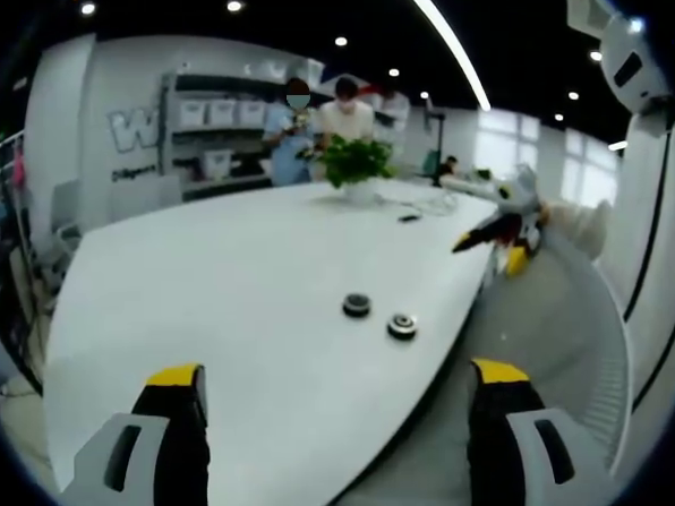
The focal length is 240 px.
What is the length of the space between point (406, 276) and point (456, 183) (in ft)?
10.937

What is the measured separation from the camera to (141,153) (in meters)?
1.711

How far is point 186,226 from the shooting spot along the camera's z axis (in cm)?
69.1

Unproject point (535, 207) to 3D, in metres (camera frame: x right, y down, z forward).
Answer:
(0.324, -0.075, 0.292)

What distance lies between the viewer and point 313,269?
478 millimetres

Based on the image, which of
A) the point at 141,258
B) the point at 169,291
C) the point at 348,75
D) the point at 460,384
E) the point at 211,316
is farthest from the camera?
the point at 348,75

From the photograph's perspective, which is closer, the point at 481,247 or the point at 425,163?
the point at 481,247

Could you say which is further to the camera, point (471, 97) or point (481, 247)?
point (471, 97)

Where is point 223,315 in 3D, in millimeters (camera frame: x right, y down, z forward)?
(-171, 94, 327)

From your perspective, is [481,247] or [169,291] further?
[481,247]

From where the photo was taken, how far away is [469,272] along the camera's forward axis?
0.506 meters

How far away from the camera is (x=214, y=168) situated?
2.101 meters

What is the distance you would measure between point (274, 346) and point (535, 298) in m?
0.355

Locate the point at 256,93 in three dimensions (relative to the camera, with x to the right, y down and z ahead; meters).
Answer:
(-0.943, -1.891, 2.278)

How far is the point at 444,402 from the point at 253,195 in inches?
47.53

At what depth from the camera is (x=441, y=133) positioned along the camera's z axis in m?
2.006

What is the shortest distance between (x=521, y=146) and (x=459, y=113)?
154.4 centimetres

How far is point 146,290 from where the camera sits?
0.352 metres

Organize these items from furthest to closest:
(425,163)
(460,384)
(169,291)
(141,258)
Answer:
(425,163) > (141,258) > (169,291) > (460,384)

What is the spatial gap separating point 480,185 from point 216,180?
3.778 metres

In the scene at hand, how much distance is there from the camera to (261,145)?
9.062ft

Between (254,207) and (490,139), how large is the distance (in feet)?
16.627

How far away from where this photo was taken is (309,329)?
0.319m
